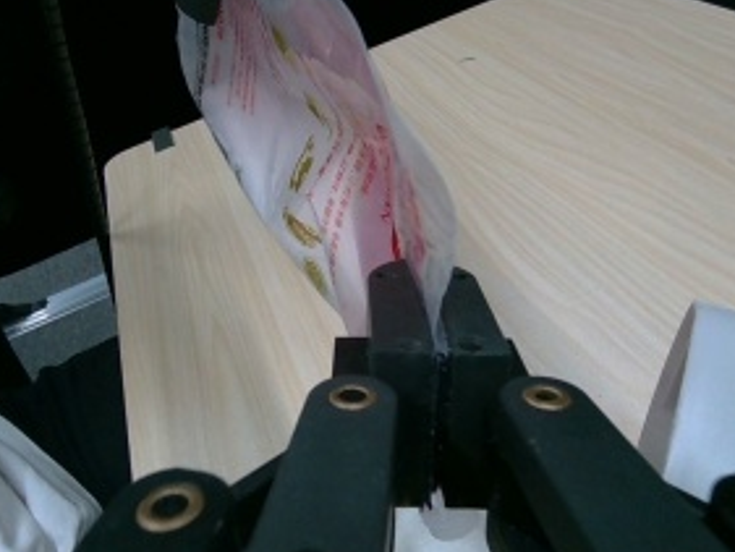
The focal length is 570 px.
<question>Depth of the pouch at column 320, row 142 from the viewer?</question>
<answer>That's 14.2 cm.</answer>
<question>Farther one, the surface at column 82, row 451 or the surface at column 414, row 126?</question>
<answer>Farther: the surface at column 414, row 126</answer>
<question>Tell me how far into the scene the surface at column 296, row 406 sits, measured from the camera.</question>
<answer>32.3 cm from the camera.</answer>
<question>Am I right that the surface at column 639, row 262 is closer to the camera than the surface at column 401, row 281, or not? Reply YES or NO.</question>
<answer>NO.</answer>
<question>In this image, which is closer: the surface at column 66, row 291 or the surface at column 558, row 244?</question>
<answer>Should be the surface at column 558, row 244.</answer>
<question>How far is the pouch at column 320, row 142 from the surface at column 66, row 291?</question>
<answer>That's roughly 149.7 cm.</answer>
